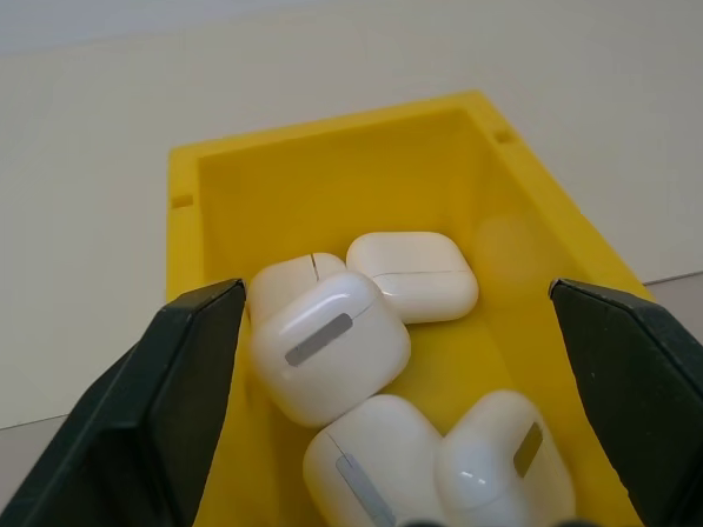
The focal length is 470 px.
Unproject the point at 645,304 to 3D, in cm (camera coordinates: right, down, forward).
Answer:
(5.1, 0.7, 7.8)

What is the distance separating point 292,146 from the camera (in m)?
0.16

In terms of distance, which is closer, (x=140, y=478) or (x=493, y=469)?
(x=140, y=478)

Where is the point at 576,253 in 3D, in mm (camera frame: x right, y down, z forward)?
(58, -3, 118)

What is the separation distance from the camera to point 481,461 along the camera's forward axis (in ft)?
0.37

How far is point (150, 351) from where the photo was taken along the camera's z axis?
0.219 ft

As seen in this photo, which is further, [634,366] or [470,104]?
[470,104]

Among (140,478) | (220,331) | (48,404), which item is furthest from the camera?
(48,404)

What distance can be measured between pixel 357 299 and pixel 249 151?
62 millimetres

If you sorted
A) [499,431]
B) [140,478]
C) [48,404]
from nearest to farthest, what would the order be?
[140,478] → [499,431] → [48,404]

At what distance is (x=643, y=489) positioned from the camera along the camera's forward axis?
71 millimetres

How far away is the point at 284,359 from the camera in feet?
0.44

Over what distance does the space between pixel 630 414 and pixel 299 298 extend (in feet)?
0.30

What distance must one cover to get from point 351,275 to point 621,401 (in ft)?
0.27

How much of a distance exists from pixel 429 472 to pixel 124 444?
8.9 centimetres

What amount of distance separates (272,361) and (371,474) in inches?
1.63

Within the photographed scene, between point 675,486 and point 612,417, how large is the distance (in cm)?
1.5

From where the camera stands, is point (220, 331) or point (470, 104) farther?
point (470, 104)

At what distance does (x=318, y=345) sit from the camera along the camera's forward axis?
0.14m

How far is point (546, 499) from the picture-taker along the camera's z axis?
11.5 cm

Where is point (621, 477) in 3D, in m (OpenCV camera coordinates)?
(0.046, 0.036, 0.076)

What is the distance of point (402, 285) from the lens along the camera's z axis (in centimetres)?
16.6

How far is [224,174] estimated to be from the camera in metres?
0.16
